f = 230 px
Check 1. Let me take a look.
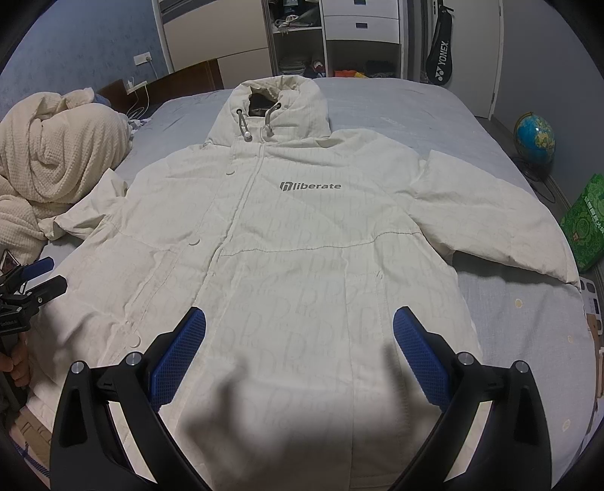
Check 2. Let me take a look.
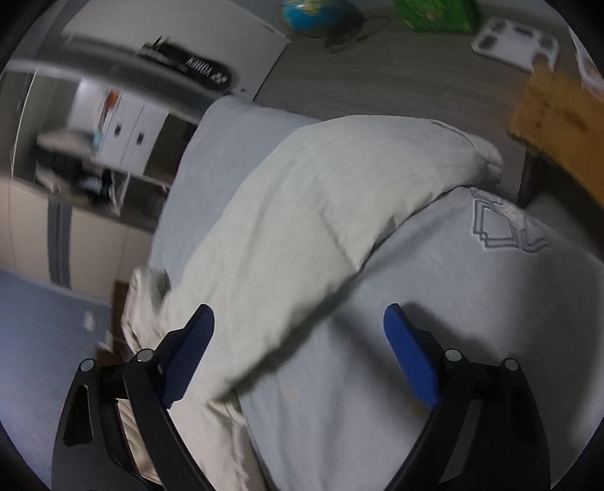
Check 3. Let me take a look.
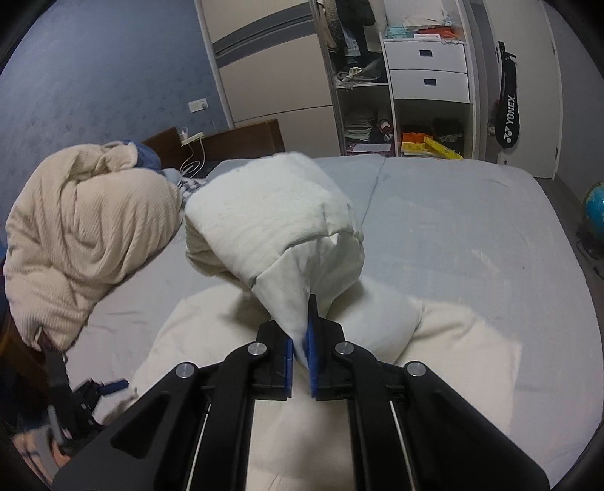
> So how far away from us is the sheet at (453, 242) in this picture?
16.8 in
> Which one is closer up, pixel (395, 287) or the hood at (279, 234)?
The hood at (279, 234)
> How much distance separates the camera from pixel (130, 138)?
42.1 in
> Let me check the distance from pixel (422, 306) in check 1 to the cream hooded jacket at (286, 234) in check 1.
6.3 in
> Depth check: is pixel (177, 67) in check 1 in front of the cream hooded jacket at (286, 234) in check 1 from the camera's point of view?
No
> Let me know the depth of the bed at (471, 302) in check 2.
3.4 in
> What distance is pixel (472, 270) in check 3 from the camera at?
14.0 in
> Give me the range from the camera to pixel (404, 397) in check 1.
4.6 in
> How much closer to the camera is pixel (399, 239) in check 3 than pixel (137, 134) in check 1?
14.7 in
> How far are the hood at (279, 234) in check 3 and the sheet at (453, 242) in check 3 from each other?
18.4 in
